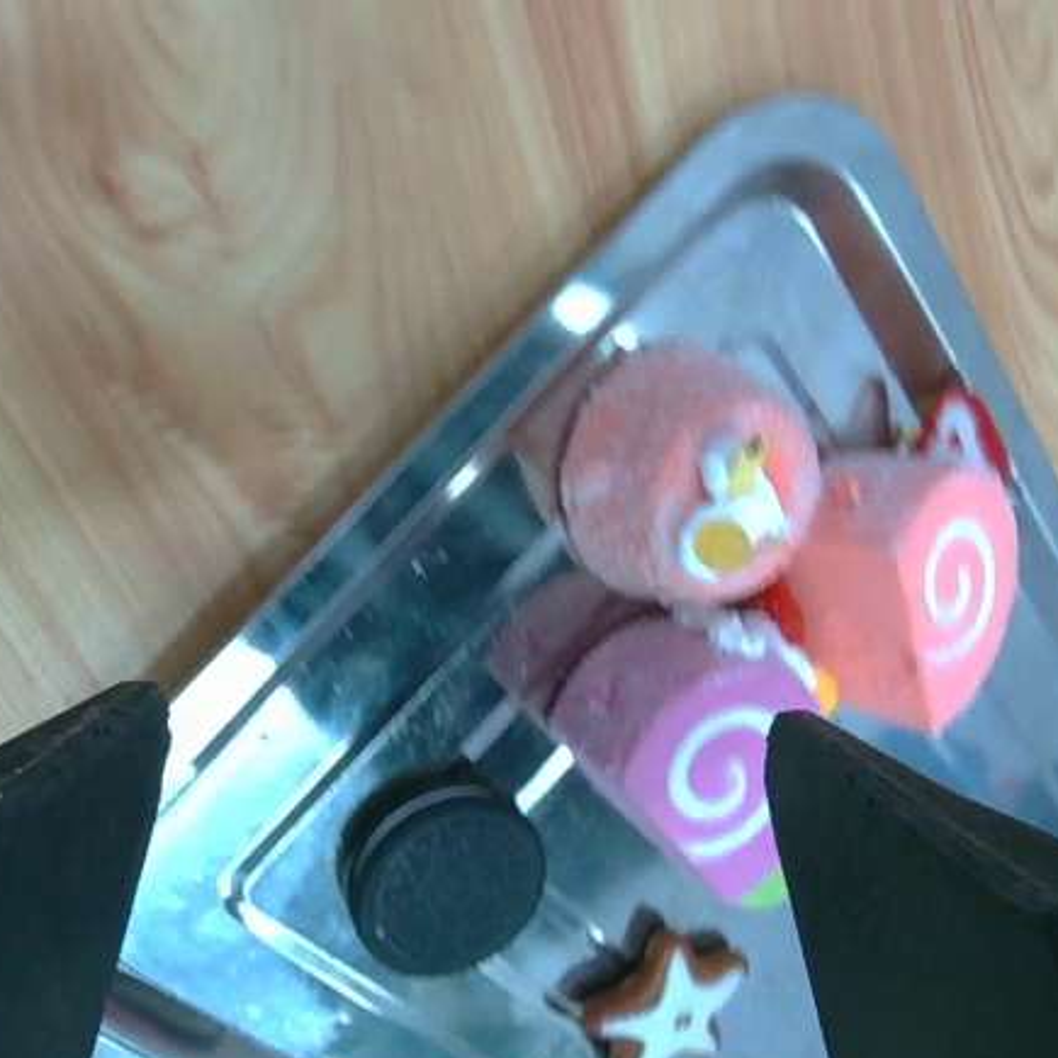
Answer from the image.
[request] Which half of the picture (left or right) would you mask so that the fuzzy pink sweet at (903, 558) disappears?
[reply] right
[request] Would someone who claims the fuzzy pink sweet lies right of the image centre be mistaken?
[reply] no
